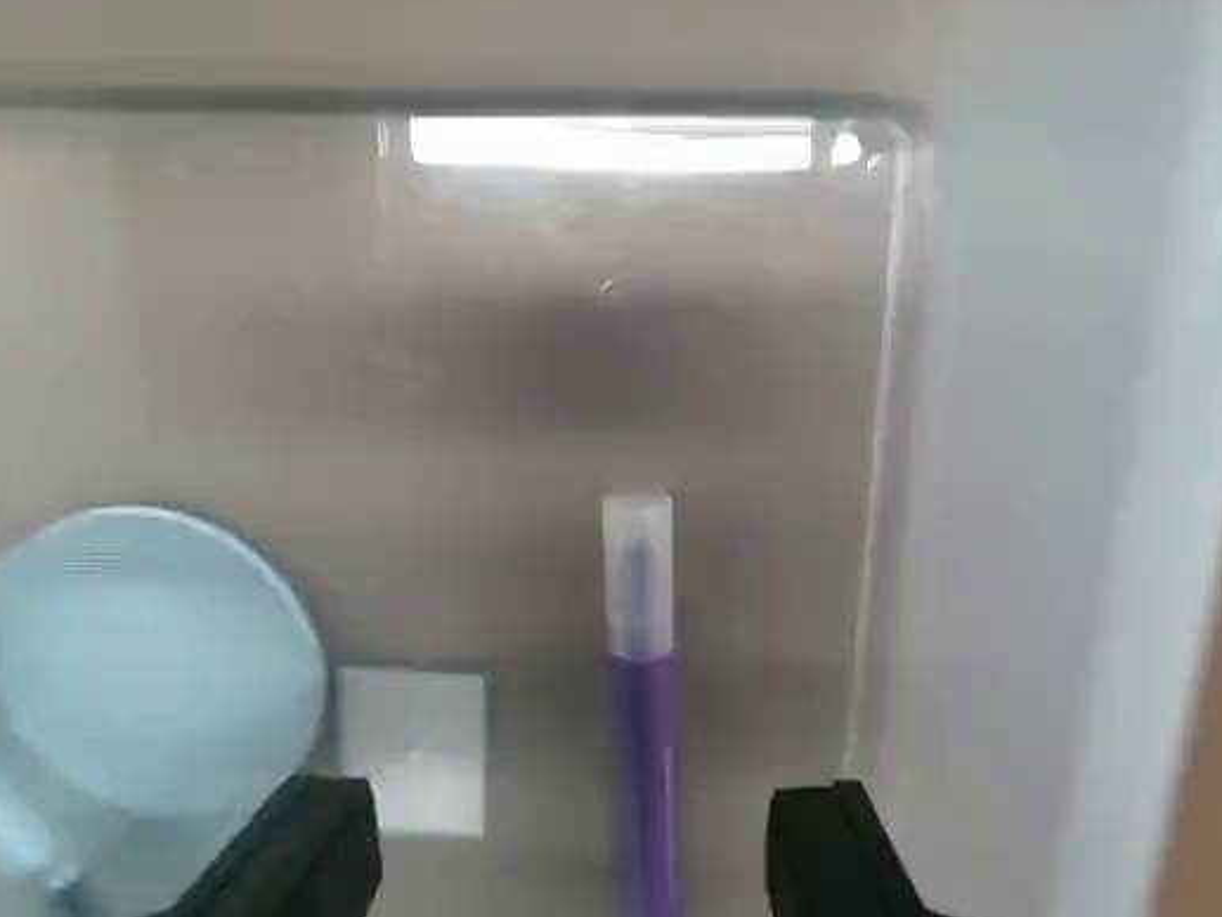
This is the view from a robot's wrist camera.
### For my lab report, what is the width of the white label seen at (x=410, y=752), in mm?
37 mm wide.

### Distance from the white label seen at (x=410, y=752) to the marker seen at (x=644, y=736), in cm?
About 6 cm, straight-line.

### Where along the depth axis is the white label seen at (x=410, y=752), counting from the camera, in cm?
I'd say 23 cm.

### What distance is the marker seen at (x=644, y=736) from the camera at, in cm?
23 cm, roughly.

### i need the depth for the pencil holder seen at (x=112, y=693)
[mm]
Looks like 227 mm.

